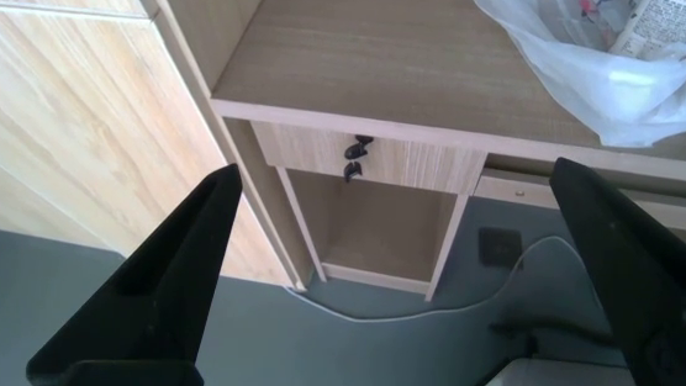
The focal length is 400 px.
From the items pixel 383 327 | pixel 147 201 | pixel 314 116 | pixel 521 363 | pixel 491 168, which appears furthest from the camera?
pixel 383 327

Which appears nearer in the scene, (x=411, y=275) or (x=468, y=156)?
(x=468, y=156)

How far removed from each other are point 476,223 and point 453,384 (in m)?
0.409

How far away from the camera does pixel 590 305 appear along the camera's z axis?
3.134 feet

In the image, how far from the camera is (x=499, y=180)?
1.535 feet

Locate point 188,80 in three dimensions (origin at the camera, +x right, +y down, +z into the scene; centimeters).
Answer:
(-15.7, -11.5, 41.4)

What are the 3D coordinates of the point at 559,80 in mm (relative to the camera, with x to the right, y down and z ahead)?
(215, -111, 387)

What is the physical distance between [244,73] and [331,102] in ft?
0.362

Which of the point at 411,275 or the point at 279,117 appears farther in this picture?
the point at 411,275

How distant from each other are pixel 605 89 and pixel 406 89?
0.184m

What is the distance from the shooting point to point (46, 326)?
40.71 inches

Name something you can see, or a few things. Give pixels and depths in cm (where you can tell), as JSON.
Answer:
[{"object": "bag", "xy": [603, 37]}, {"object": "black handle", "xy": [355, 154], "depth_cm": 45.4}]

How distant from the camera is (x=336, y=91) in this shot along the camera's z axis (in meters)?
0.432

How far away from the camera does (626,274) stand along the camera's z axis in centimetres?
8.9

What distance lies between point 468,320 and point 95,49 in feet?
2.951

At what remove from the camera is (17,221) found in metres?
0.973

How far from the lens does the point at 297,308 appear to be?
3.302 ft

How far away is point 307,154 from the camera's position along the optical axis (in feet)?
1.683
